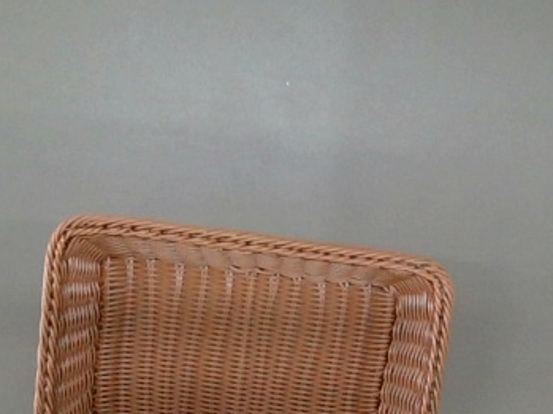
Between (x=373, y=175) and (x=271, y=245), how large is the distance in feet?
0.414

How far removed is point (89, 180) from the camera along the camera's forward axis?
0.564 meters

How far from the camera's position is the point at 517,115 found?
22.76 inches

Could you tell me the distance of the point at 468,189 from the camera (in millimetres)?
578

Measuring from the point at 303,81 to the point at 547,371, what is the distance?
0.360 m

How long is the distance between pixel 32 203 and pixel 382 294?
33.5 centimetres

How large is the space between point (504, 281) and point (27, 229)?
449 millimetres

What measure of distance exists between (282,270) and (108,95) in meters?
0.222

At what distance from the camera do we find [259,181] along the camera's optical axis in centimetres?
57.0

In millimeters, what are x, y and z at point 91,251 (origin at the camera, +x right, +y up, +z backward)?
(-163, -39, -534)

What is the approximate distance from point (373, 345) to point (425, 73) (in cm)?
25.2

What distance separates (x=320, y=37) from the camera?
569 mm

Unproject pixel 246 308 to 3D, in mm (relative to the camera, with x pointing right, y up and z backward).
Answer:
(-28, -95, -568)

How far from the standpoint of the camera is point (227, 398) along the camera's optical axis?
57.0cm

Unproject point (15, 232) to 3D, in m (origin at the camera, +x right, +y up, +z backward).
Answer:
(-0.243, -0.024, -0.562)

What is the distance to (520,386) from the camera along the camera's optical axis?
584mm

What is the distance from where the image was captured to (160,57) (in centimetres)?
56.4

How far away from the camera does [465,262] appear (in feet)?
1.900
